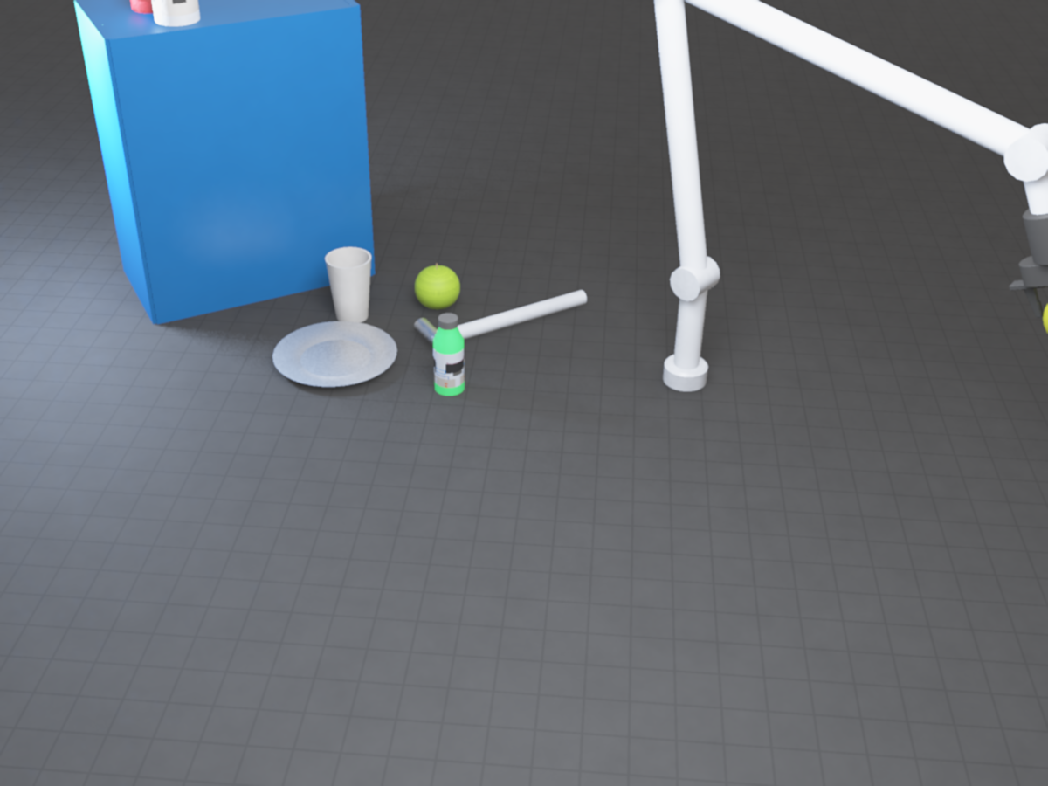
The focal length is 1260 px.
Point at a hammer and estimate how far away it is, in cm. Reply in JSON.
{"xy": [506, 317], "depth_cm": 213.3}
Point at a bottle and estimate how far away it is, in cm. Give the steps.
Location: (448, 356)
Edge pixels: (447, 313), (449, 395)
Size in the image = sqrt((449 - 447)**2 + (395 - 313)**2) = 82 px
Actual size ~ 13.4 cm
Distance = focal length * actual size / size in the image = 1260 * 13.4 / 82 = 205.9 cm
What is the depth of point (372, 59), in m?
3.263
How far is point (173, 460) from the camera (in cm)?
182.2
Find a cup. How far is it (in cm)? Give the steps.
Location: (349, 282)
Edge pixels: (348, 247), (348, 320)
Size in the image = 320 - 247 = 73 px
Actual size ~ 12.5 cm
Distance = focal length * actual size / size in the image = 1260 * 12.5 / 73 = 215.8 cm
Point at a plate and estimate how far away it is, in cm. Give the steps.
Location: (334, 354)
Edge pixels: (273, 353), (396, 353)
Size in the image = 396 - 273 = 123 px
Actual size ~ 19.8 cm
Distance = focal length * actual size / size in the image = 1260 * 19.8 / 123 = 202.8 cm
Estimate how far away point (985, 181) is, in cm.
268.7
